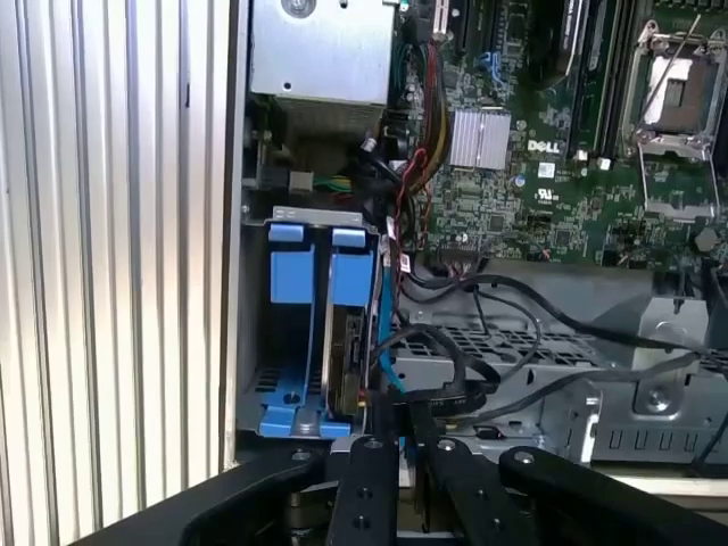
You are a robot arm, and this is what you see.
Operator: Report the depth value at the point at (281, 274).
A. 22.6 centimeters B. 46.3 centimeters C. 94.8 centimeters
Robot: A. 22.6 centimeters
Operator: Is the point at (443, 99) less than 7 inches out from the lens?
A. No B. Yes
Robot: A. No
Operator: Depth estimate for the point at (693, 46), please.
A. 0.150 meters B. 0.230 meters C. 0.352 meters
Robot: C. 0.352 meters
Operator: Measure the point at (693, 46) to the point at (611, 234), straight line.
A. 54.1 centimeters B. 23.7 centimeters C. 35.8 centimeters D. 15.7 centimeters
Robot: D. 15.7 centimeters
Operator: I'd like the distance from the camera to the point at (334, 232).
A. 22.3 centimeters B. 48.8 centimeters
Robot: A. 22.3 centimeters
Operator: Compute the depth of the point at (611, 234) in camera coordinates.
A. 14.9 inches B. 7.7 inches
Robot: A. 14.9 inches
